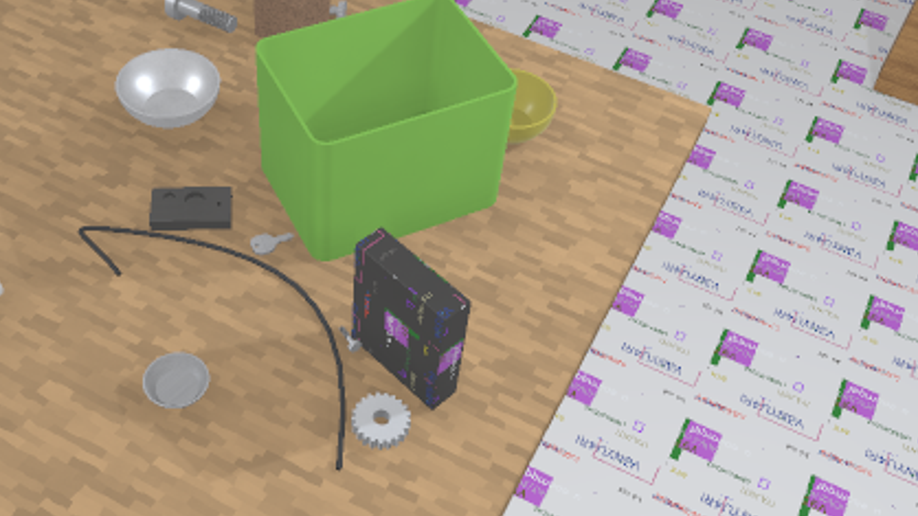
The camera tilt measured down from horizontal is 50°.
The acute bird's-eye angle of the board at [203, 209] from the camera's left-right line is 6°.
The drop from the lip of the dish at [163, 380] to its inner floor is 1.2 cm.
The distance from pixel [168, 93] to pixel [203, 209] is 18.3 cm.
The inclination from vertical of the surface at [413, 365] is 0°.
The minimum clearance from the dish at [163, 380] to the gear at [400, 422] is 12.5 cm.
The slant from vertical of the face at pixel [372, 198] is 0°.
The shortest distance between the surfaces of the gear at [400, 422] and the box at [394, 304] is 1.7 cm.
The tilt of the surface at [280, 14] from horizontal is 89°.
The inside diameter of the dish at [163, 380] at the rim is 5.3 cm.
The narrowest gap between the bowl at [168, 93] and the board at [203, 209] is 7.6 cm.
